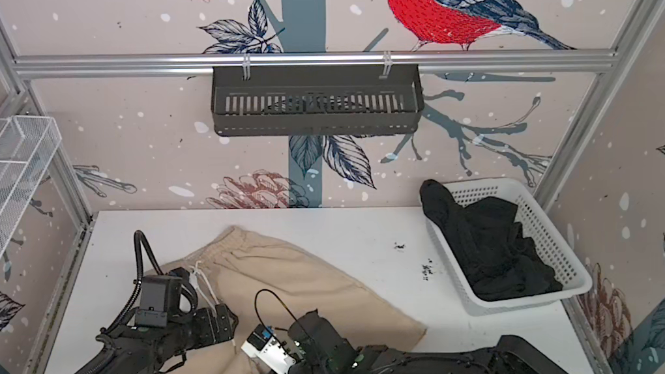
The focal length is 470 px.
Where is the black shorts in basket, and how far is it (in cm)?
(486, 236), 110.0 cm
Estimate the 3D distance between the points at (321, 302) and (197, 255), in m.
0.320
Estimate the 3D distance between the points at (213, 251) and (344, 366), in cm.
50.5
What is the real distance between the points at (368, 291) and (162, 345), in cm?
54.2
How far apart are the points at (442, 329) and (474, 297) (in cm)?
10.9
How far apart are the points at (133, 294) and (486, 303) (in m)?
0.664
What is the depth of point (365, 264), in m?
1.118
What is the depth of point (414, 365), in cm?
62.3
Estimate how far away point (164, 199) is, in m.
1.233
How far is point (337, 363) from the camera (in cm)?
71.1
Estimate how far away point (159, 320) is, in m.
0.716
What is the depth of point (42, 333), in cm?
106.5
